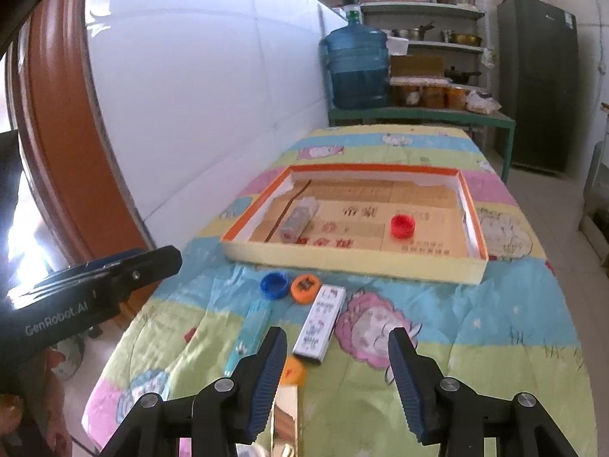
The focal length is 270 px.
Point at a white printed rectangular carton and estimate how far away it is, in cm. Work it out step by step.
Pixel: (320, 324)
Opposite edges: (307, 316), (333, 327)
Size in the image = sqrt((333 - 307)^2 + (327 - 316)^2) = 28 px
True size: about 2.5 cm
Depth = focal length * true size / size in the image = 270 * 2.5 / 28 = 24.1 cm
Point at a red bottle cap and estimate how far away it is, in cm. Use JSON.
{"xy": [403, 227], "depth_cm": 32.3}
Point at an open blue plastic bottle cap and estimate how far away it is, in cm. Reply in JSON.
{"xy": [274, 285], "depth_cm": 27.7}
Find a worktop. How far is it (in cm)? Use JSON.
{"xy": [452, 327], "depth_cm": 21.5}
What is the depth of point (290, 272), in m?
0.287
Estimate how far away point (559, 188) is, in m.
1.437
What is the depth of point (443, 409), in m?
0.067
